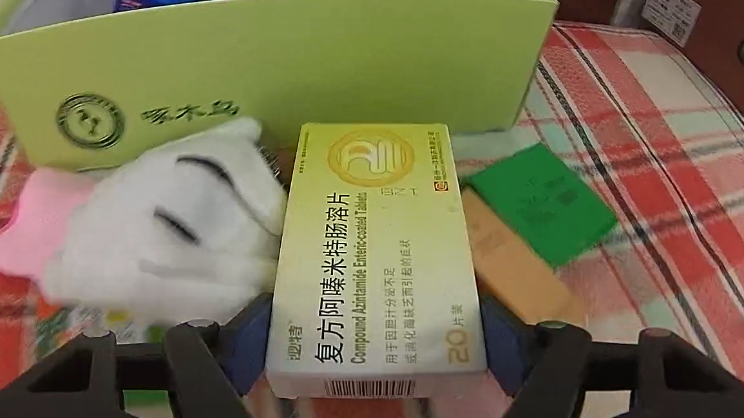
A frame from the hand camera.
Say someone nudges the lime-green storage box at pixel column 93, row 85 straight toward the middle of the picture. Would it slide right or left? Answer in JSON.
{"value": "right"}

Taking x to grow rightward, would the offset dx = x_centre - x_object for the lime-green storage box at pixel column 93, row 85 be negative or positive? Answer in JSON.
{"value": "positive"}

